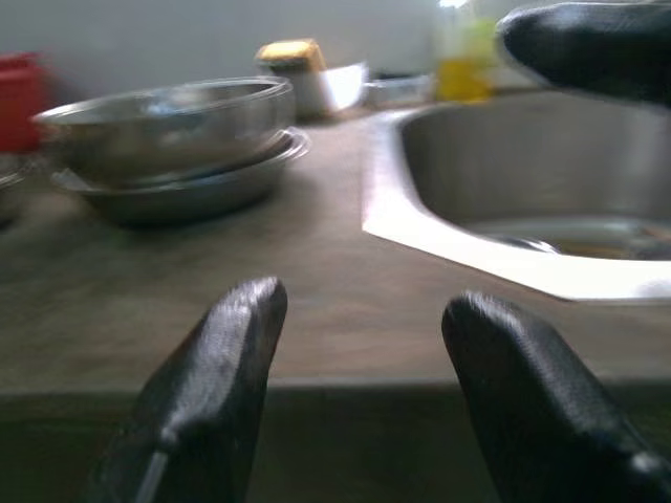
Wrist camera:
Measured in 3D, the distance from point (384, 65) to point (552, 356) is 23.9 inches.
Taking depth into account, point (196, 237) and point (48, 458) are 4.8 inches apart.
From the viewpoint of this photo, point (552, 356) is 2.6 inches away.
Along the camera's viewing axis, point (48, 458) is 6.0 inches out.
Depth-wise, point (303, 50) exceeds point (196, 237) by 9.8 inches.
